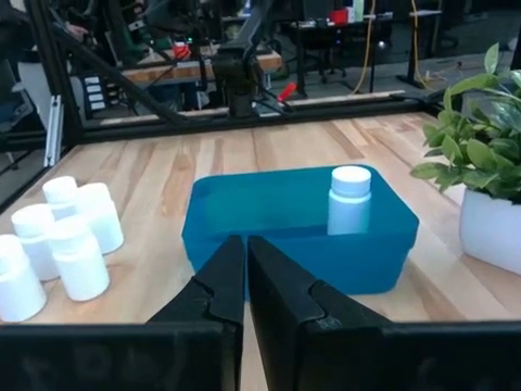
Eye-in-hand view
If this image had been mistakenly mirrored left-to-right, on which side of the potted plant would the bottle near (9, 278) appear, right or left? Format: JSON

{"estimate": "right"}

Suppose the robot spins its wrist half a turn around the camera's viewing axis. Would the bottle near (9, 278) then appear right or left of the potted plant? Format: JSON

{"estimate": "right"}

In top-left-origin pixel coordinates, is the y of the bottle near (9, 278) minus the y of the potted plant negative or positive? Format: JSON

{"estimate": "positive"}

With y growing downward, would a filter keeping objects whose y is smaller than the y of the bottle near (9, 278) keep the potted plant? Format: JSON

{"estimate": "yes"}

